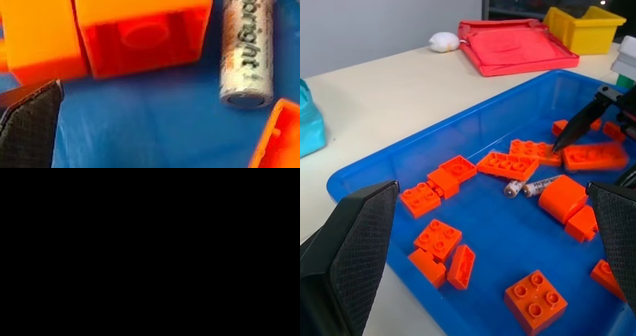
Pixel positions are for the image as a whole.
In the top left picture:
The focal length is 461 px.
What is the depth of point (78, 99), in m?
0.13
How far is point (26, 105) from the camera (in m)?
0.08
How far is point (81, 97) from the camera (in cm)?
12.6
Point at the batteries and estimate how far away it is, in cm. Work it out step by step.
Position in the image: (248, 23)
Opposite edges: (223, 24), (272, 24)
Size in the image = 272 - 223 = 49 px
Actual size ~ 1.4 cm
Distance from the camera = focal length * actual size / size in the image = 461 * 1.4 / 49 = 13.2 cm
